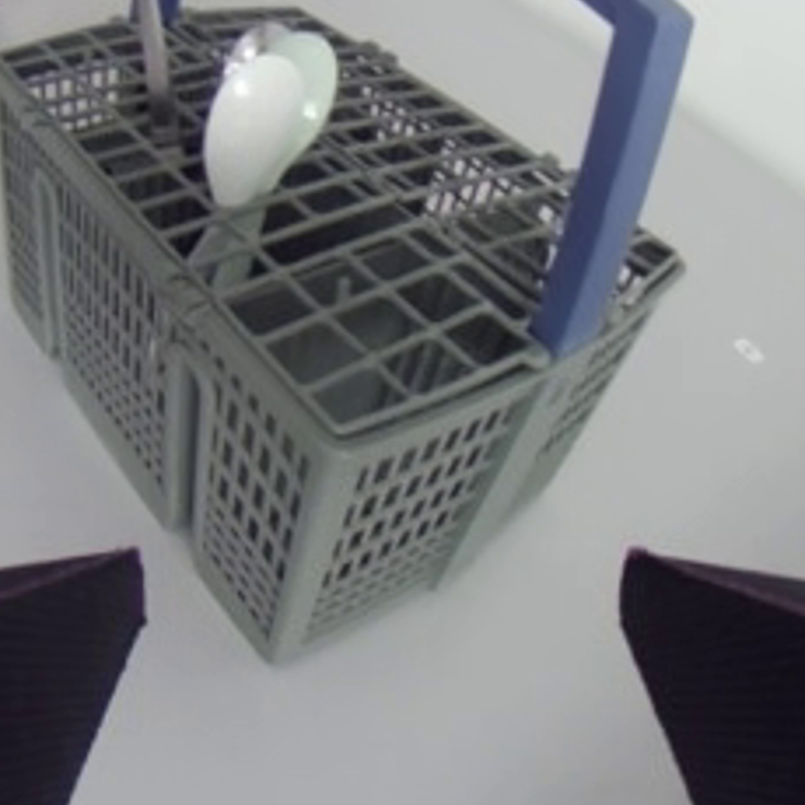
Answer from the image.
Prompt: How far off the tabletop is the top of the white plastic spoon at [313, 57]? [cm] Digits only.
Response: 16.2

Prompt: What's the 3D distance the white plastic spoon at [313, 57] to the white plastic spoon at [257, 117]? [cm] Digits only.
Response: 2.4

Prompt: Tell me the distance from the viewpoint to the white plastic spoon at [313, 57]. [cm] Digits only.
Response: 20.0

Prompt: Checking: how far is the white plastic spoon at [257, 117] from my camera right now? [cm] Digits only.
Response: 19.3

